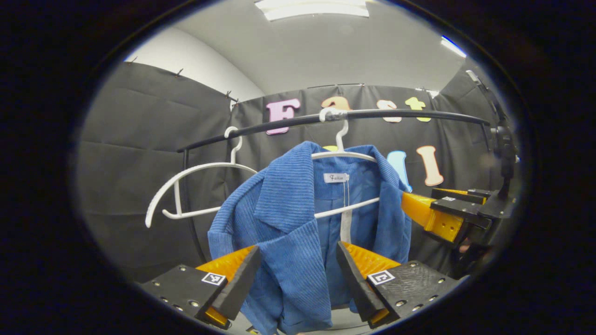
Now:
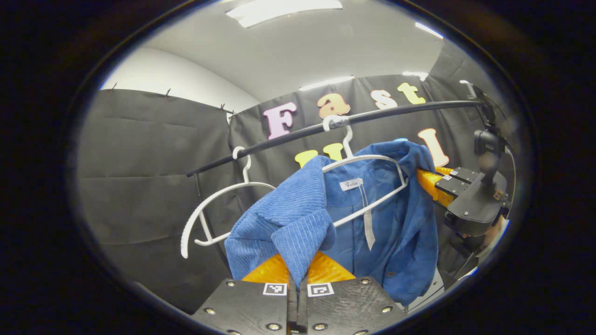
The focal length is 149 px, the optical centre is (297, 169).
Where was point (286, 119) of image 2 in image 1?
[288, 115]
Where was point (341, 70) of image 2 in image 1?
[352, 75]
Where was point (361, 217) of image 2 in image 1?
[340, 215]
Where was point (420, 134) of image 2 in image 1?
[418, 150]
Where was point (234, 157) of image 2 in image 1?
[226, 136]
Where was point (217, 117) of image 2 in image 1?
[220, 103]
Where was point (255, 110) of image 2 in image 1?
[259, 102]
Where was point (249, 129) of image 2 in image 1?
[249, 118]
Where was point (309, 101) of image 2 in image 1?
[314, 100]
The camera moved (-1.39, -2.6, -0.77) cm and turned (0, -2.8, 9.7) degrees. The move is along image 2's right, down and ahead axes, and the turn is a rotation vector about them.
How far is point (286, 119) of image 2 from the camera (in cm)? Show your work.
Match in image 1: (288, 115)
Lens distortion: too large to triangulate
Depth by eye ≈ 108.6 cm
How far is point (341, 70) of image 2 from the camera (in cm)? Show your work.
Match in image 1: (352, 75)
Lens distortion: too large to triangulate
Depth by eye ≈ 195.1 cm
